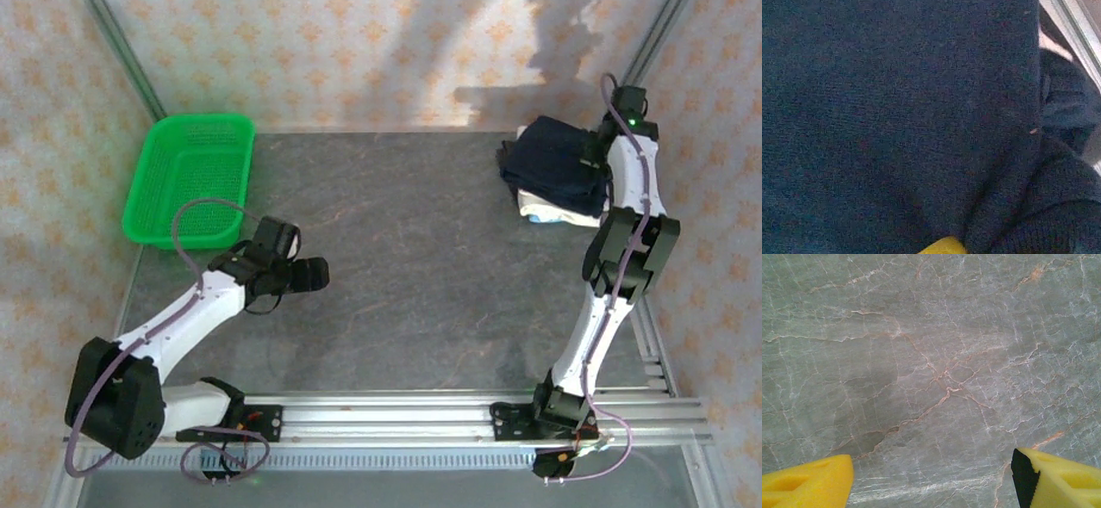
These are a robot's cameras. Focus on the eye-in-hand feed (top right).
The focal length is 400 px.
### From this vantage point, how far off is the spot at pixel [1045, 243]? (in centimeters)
The spot at pixel [1045, 243] sits about 7.7cm away.

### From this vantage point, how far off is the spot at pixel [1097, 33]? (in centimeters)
The spot at pixel [1097, 33] sits about 29.3cm away.

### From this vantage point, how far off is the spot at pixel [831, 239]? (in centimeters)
The spot at pixel [831, 239] sits about 14.7cm away.

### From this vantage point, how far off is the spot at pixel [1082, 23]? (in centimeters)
The spot at pixel [1082, 23] sits about 29.2cm away.

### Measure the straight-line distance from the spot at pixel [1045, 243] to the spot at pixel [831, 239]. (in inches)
I'd say 3.6in.

